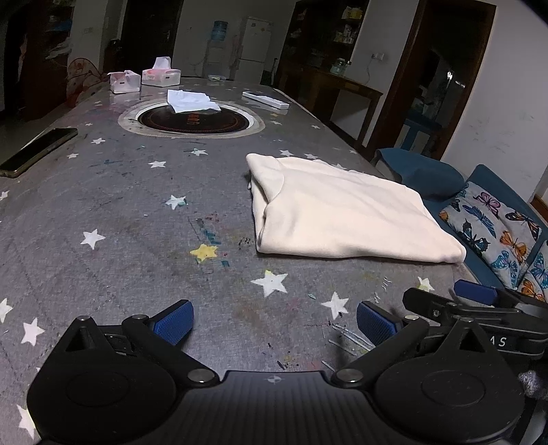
How far back from the lens is the surface at (295,131), in m? 0.51
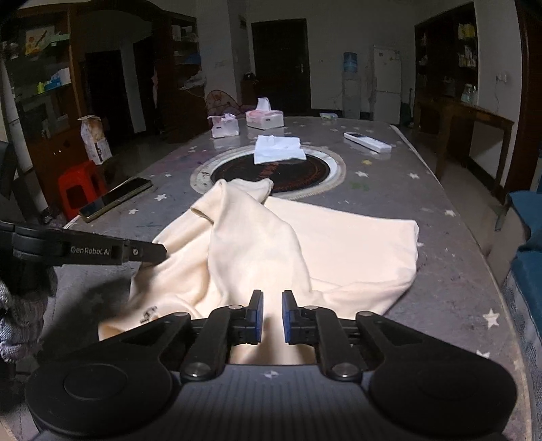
How far back from the lens is the surface at (417,325), in m? 0.18
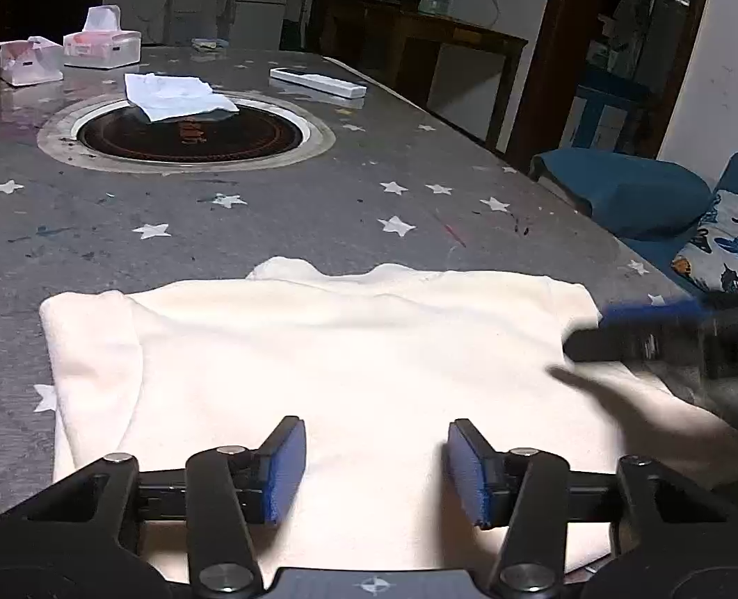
How far back from the lens is the surface at (77,392), in m? 0.16
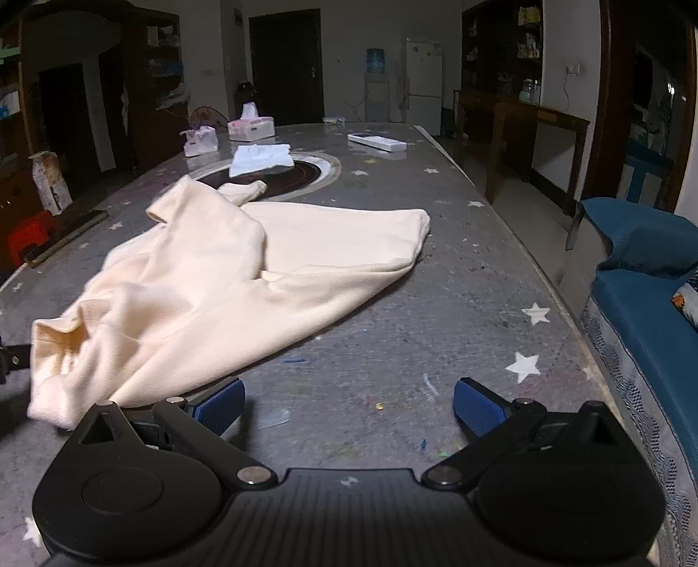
How far back from the lens is the surface at (291,368), in m? 0.18
